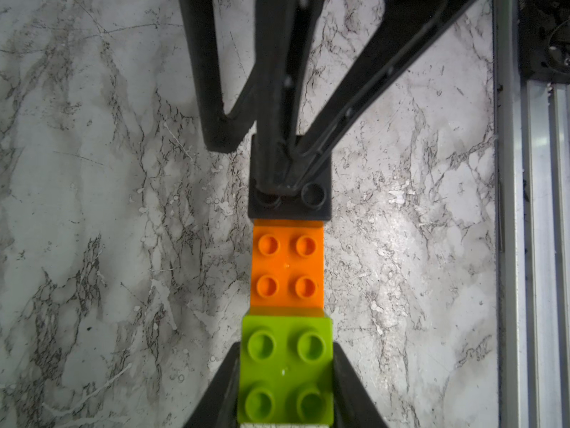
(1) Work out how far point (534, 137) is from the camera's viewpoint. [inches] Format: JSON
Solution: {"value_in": 10.1}
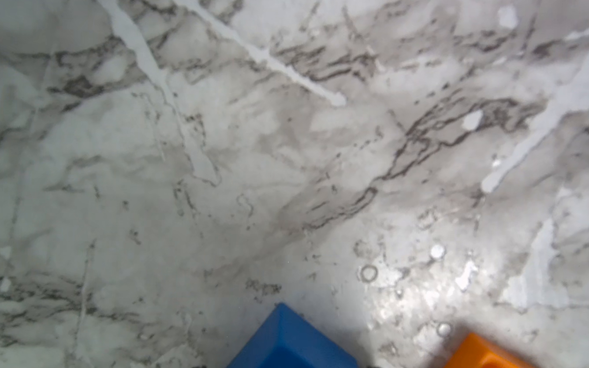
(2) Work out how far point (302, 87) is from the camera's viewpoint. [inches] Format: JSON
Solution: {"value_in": 3.0}
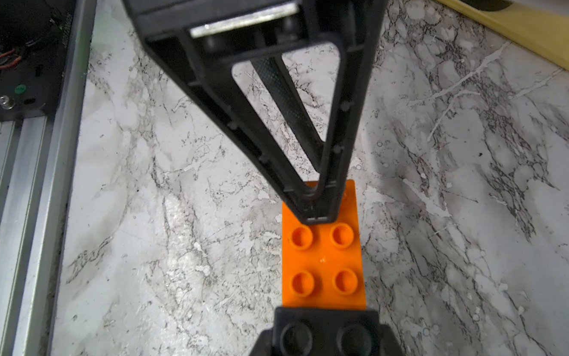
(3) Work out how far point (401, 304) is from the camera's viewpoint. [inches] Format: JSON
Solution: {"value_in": 8.4}
